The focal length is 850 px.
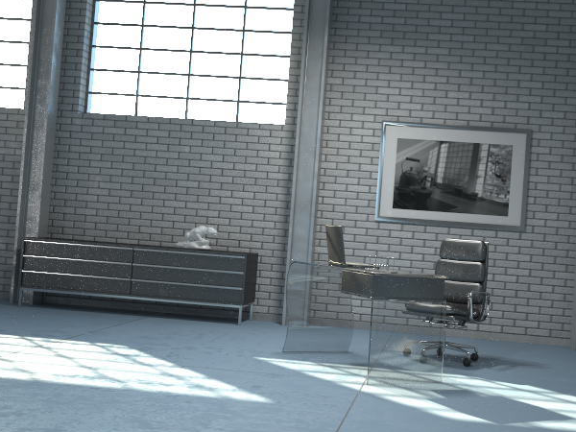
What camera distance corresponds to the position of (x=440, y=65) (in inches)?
333

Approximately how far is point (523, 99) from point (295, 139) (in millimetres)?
2332

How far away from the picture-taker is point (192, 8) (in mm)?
9145

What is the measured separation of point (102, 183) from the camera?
9065 millimetres

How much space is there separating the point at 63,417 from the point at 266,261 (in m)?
4.69

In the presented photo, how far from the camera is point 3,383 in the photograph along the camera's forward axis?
4849 mm

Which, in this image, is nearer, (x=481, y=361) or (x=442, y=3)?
(x=481, y=361)

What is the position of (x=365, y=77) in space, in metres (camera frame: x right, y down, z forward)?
(0.78, -1.41, 8.59)

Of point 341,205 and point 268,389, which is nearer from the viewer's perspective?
point 268,389

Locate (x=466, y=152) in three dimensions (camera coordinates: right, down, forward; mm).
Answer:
(1774, -637, 8368)

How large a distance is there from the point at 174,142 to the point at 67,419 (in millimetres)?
5128

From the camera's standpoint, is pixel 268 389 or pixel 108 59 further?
pixel 108 59

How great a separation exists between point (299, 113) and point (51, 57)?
2.62m

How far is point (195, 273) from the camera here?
833 centimetres

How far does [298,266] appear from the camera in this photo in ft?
21.8

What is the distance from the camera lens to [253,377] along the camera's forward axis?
5462mm

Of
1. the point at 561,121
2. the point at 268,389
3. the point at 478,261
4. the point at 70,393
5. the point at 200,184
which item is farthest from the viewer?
the point at 200,184

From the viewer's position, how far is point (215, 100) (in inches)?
357

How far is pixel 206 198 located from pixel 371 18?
248cm

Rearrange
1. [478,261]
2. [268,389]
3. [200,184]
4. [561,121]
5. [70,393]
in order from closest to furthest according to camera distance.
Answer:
[70,393], [268,389], [478,261], [561,121], [200,184]

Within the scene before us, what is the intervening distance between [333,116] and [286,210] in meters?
1.07

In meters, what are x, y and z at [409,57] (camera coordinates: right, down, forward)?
(1.23, -1.60, 8.51)

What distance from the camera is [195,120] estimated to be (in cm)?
890
